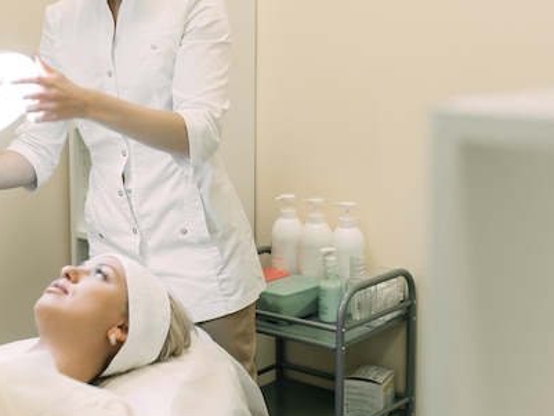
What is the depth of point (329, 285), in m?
2.418
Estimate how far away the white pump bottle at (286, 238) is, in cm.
264.5
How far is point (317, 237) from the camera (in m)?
2.584
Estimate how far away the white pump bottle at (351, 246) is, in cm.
252.0
